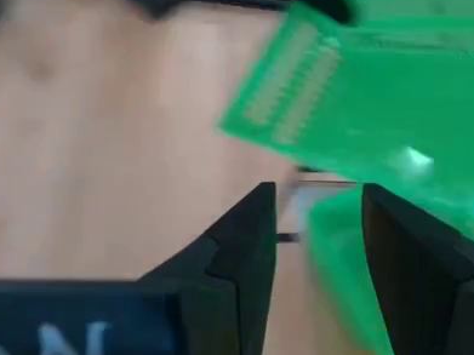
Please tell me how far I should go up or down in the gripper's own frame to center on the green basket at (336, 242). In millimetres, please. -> down 120 millimetres
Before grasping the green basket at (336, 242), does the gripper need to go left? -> nope
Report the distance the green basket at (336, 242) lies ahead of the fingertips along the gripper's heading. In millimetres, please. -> 155 millimetres
